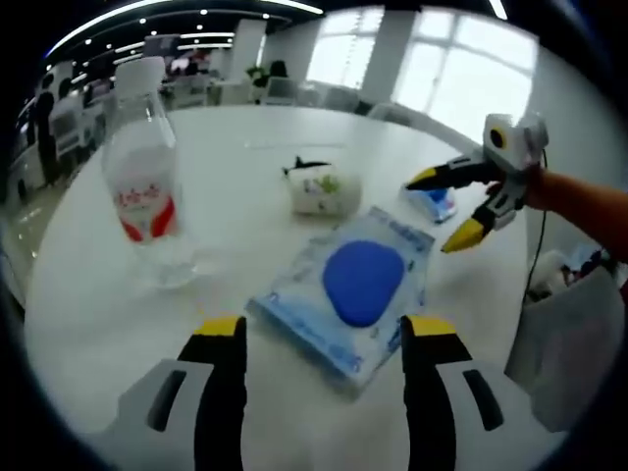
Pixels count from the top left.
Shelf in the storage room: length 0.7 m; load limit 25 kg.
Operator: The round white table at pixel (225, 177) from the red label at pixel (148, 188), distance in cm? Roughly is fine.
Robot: 23 cm
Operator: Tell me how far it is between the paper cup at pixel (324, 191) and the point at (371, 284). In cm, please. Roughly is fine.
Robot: 11 cm
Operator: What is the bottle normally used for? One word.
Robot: Drinking
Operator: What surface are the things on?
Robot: They are on a smooth white tabletop.
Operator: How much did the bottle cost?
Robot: Can't tell from the photo.
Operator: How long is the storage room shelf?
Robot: 0.7 m
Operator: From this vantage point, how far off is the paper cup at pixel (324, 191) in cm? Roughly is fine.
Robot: 23 cm
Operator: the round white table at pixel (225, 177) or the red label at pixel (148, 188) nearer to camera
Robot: the red label
